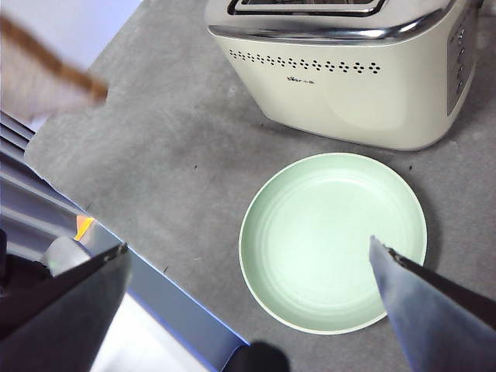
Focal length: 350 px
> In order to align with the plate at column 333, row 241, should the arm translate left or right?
right
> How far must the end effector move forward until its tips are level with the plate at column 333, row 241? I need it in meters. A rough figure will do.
0.22
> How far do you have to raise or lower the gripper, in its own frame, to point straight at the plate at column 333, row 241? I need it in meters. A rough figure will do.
0.13 down
